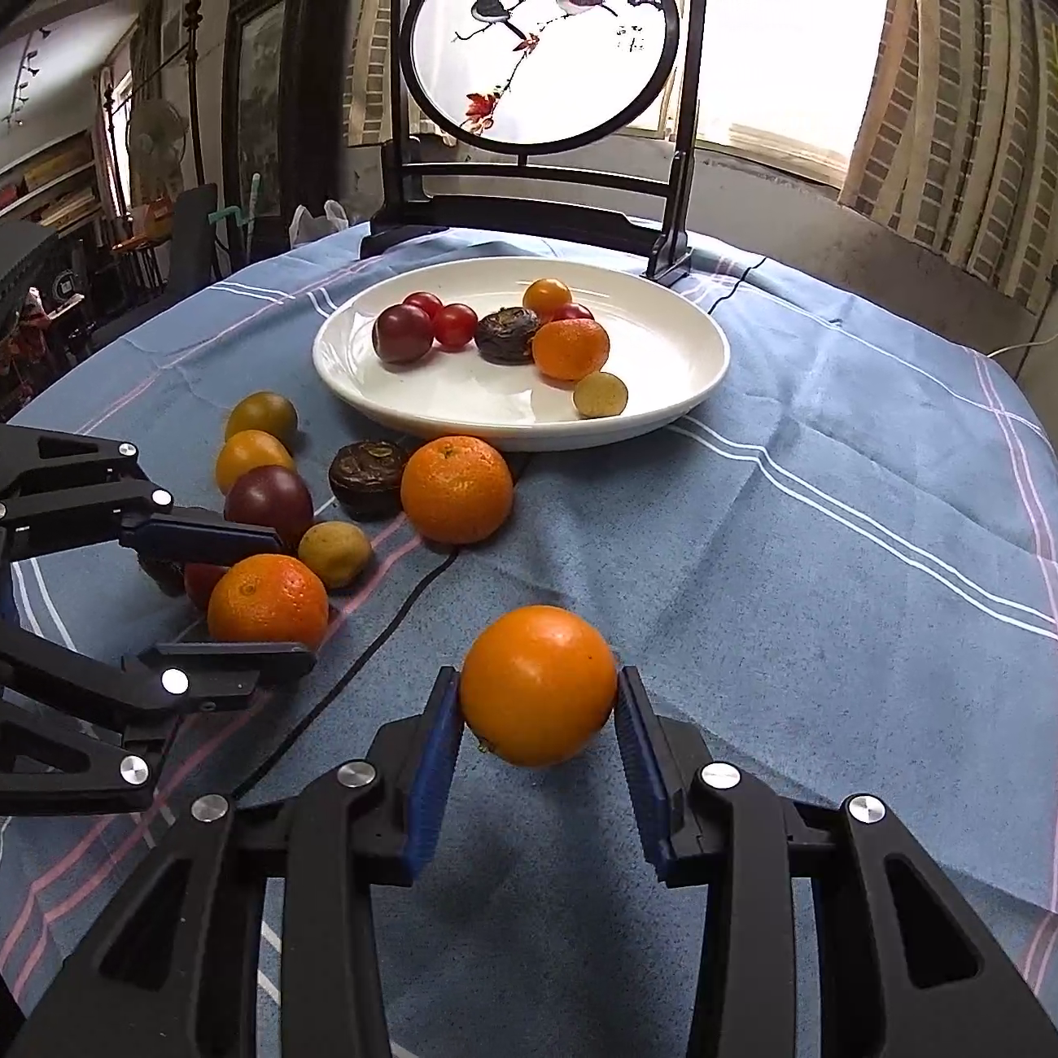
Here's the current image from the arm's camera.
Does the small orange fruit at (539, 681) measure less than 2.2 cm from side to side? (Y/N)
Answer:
N
